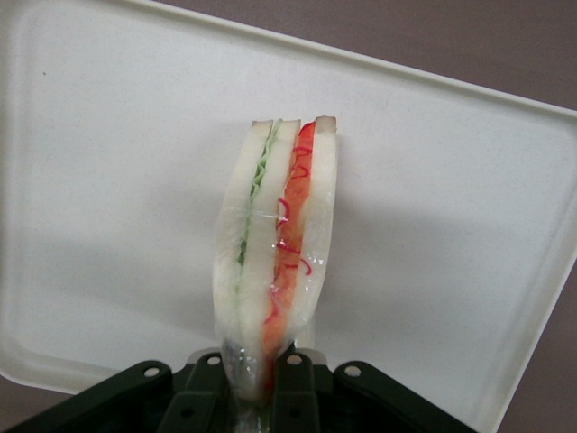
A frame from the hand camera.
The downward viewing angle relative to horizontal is 77 deg.
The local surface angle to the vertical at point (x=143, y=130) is 90 deg.
